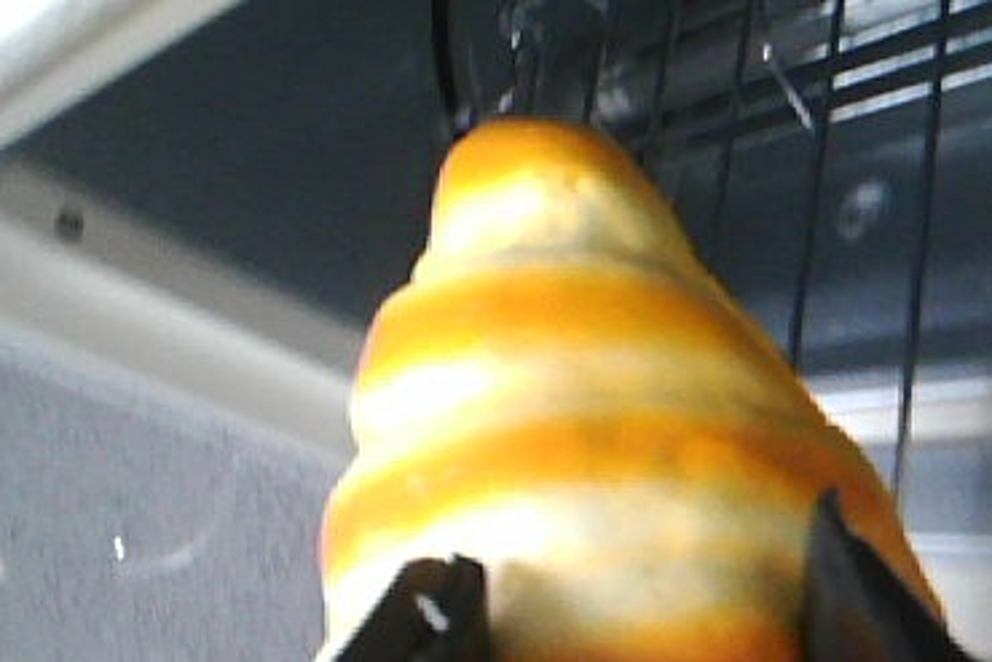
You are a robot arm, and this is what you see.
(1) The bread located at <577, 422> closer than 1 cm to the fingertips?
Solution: no
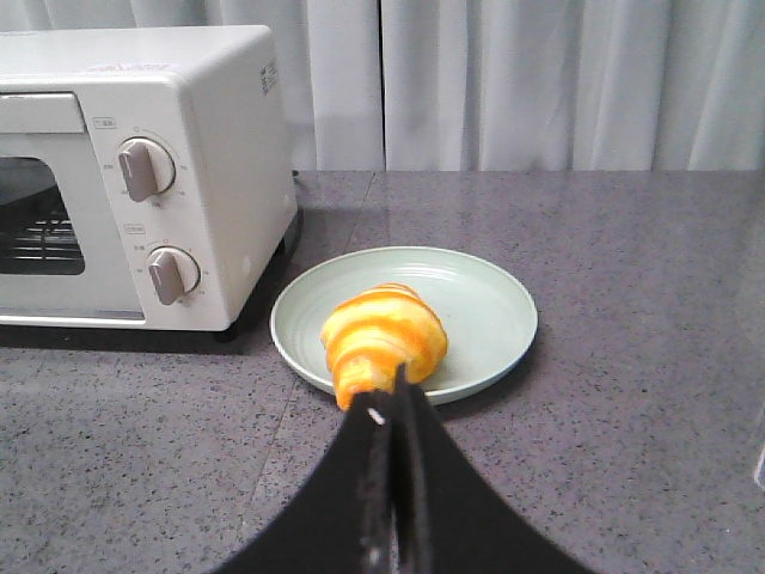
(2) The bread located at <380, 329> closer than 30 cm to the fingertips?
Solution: yes
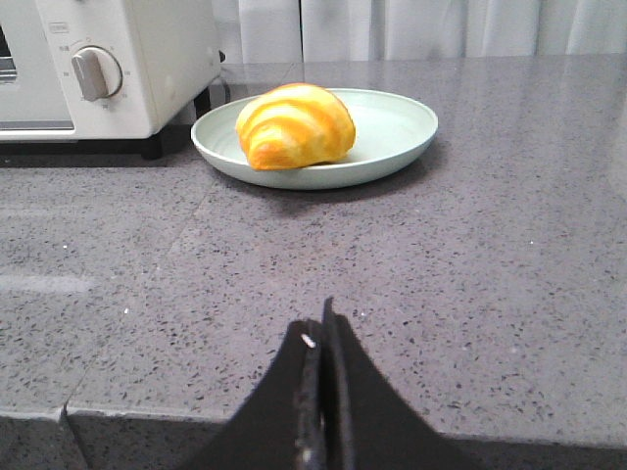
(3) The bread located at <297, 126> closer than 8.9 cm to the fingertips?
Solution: no
